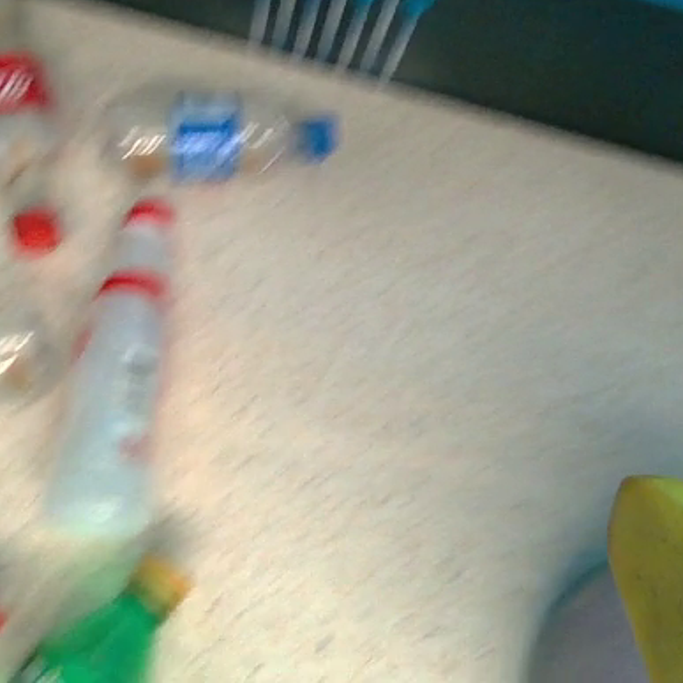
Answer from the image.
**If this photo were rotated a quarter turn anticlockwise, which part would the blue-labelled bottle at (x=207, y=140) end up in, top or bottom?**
Bottom

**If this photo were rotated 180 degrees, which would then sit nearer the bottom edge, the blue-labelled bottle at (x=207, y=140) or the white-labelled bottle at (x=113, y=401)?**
The blue-labelled bottle

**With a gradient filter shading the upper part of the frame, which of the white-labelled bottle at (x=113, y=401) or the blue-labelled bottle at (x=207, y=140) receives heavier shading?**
The blue-labelled bottle

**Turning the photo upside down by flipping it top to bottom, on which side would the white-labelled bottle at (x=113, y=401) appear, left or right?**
Left

